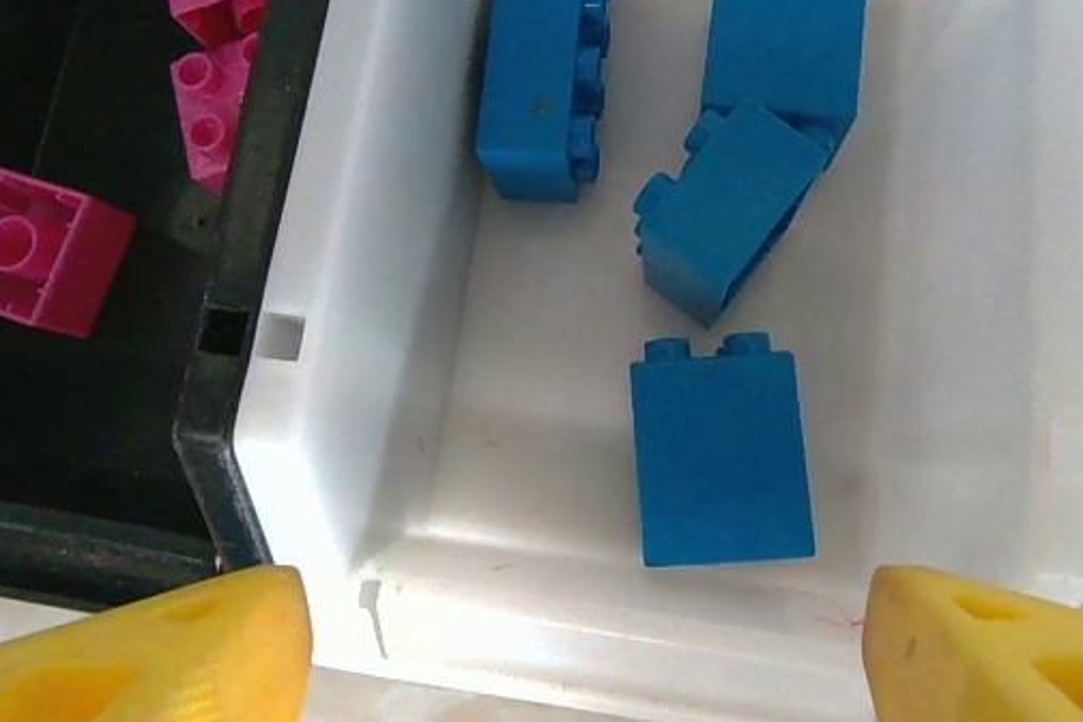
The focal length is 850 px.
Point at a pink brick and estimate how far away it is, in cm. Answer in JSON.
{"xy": [26, 250], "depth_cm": 19.5}
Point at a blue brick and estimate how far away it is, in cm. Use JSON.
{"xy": [708, 226], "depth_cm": 15.3}
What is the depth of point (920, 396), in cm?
16.9
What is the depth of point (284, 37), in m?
0.137
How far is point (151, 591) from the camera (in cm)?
16.3
